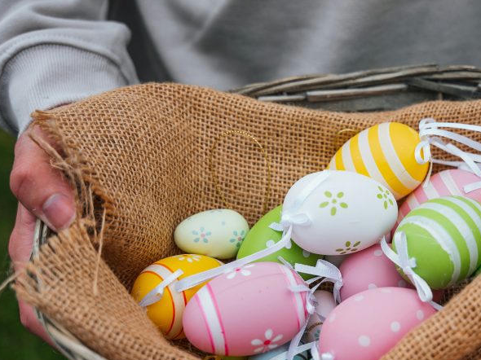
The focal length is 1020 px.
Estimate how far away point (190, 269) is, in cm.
58.1
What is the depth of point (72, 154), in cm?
54.9
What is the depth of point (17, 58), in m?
0.602
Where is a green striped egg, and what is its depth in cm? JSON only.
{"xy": [446, 239], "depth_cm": 55.6}
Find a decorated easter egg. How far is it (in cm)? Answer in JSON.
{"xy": [247, 310], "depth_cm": 54.1}
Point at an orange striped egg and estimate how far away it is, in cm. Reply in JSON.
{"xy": [383, 157], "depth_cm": 60.1}
